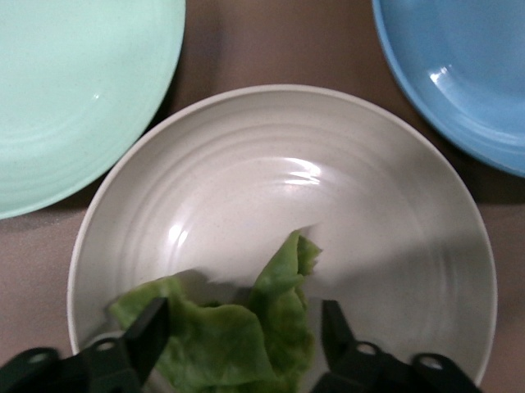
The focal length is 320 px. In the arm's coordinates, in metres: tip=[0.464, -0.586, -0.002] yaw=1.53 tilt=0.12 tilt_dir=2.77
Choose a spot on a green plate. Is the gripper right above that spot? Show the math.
Green plate: at (88, 65)
Where the gripper would land: (245, 320)
Error right in the picture ~ -0.077 m
Error up in the picture ~ 0.132 m
Picture right, in the arm's axes = (cos(yaw), sin(yaw)) = (cos(1.53), sin(1.53)) = (0.041, 0.999)
Picture up, in the arm's axes = (-sin(yaw), cos(yaw)) = (-0.999, 0.041)
Move = error right * picture right + error up * picture up = -0.077 * (0.041, 0.999) + 0.132 * (-0.999, 0.041) = (-0.135, -0.072) m
Target = tip + move = (0.464, -0.586) + (-0.135, -0.072) = (0.329, -0.658) m
Length of the move = sqrt((-0.135)**2 + (-0.072)**2) = 0.153 m
Lined up (within 0.02 m)? 0.153 >= 0.02, so no
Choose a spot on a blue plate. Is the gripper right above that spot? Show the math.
Blue plate: at (454, 53)
Where the gripper would land: (245, 320)
Error right in the picture ~ 0.113 m
Error up in the picture ~ 0.137 m
Picture right, in the arm's axes = (cos(yaw), sin(yaw)) = (cos(1.53), sin(1.53)) = (0.041, 0.999)
Picture up, in the arm's axes = (-sin(yaw), cos(yaw)) = (-0.999, 0.041)
Move = error right * picture right + error up * picture up = 0.113 * (0.041, 0.999) + 0.137 * (-0.999, 0.041) = (-0.132, 0.119) m
Target = tip + move = (0.464, -0.586) + (-0.132, 0.119) = (0.332, -0.467) m
Length of the move = sqrt((-0.132)**2 + 0.119**2) = 0.178 m
Lined up (within 0.02 m)? 0.178 >= 0.02, so no
